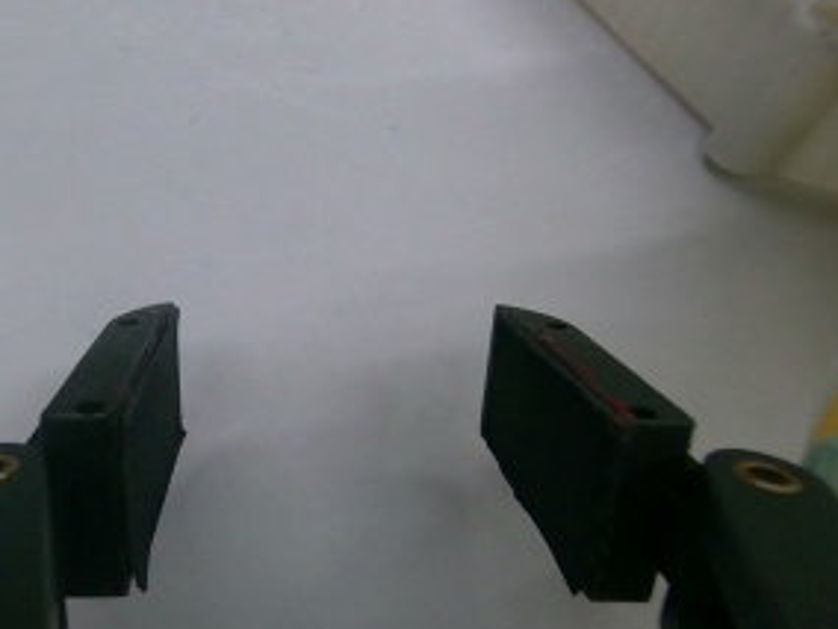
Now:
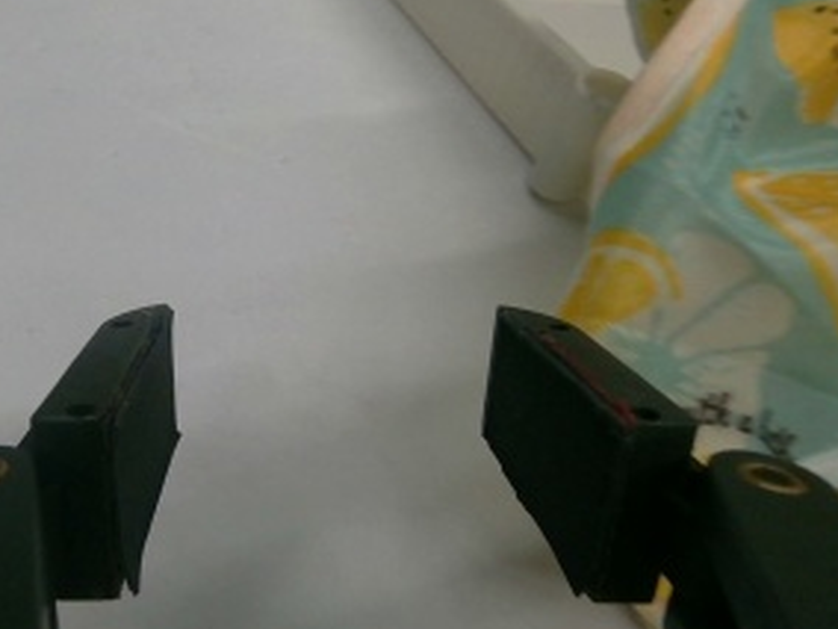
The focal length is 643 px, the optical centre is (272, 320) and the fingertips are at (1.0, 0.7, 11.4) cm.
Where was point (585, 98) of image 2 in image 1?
[812, 35]
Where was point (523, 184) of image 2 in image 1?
[696, 154]
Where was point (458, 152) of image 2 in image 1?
[608, 115]
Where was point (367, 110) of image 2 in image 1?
[492, 67]
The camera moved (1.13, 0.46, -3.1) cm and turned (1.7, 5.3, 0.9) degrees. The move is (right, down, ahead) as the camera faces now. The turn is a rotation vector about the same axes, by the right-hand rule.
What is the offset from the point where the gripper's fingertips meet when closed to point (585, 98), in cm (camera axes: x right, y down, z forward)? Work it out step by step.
In image 1: (812, 35)
Lens distortion: small
With the camera's turn undone = (812, 35) rotated by (-1.7, -5.3, -0.9) degrees = (708, 69)
Parallax in x = 708 − 585 = 123 px
Pixels from centre = 708 − 272 = 436 px
Depth = (focal length × move right − pixels from centre × move ahead) ÷ parallax = (643 × 1.13 − 436 × (-3.1)) ÷ 123 = (726.59 − (-1351.6)) ÷ 123 = 2078.19 ÷ 123 = 16.9 cm
Right of the camera = (x − centre x) × depth ÷ focal length = (585 − 272) × 16.9 ÷ 643 = 8.2 cm
Down from the camera = (y − centre y) × depth ÷ focal length = (98 − 320) × 16.9 ÷ 643 = -5.8 cm
From the fingertips = (right, down, depth) − fingertips = (8.2, -5.8, 16.9) − (1.0, 0.7, 11.4) = (7.2, -6.5, 5.5) cm
Between the fingers? no
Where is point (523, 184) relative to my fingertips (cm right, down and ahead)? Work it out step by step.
In image 1: (696, 154)
Lens distortion: small
With the camera's turn undone = (696, 154) rotated by (-1.7, -5.3, -0.9) degrees = (610, 177)
Parallax in x = 610 − 523 = 87 px
Pixels from centre = 610 − 272 = 338 px
Depth = (focal length × move right − pixels from centre × move ahead) ÷ parallax = (643 × 1.13 − 338 × (-3.1)) ÷ 87 = (726.59 − (-1047.8)) ÷ 87 = 1774.39 ÷ 87 = 20.4 cm
Right of the camera = (x − centre x) × depth ÷ focal length = (523 − 272) × 20.4 ÷ 643 = 8.0 cm
Down from the camera = (y − centre y) × depth ÷ focal length = (184 − 320) × 20.4 ÷ 643 = -4.3 cm
From the fingertips = (right, down, depth) − fingertips = (8.0, -4.3, 20.4) − (1.0, 0.7, 11.4) = (7.0, -5.0, 9.0) cm
Between the fingers? no
